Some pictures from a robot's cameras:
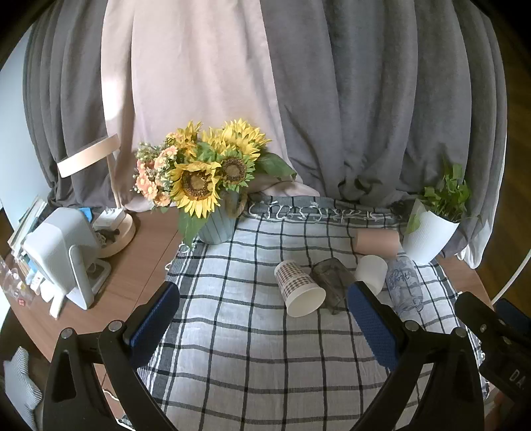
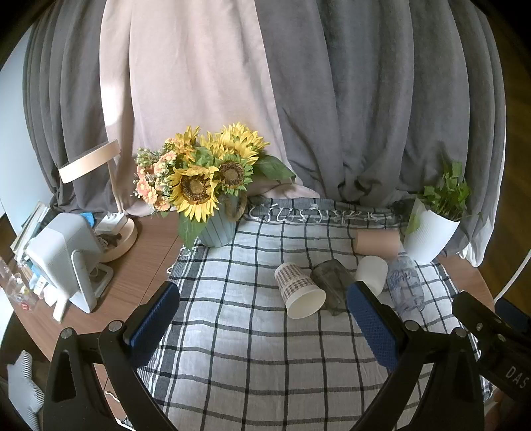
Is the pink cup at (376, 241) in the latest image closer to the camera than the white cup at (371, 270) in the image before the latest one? No
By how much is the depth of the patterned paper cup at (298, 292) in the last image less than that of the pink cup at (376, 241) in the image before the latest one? 0.109 meters
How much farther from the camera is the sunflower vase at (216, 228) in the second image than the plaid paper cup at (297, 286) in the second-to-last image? 0.125 meters
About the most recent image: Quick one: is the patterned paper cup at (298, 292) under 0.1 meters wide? Yes
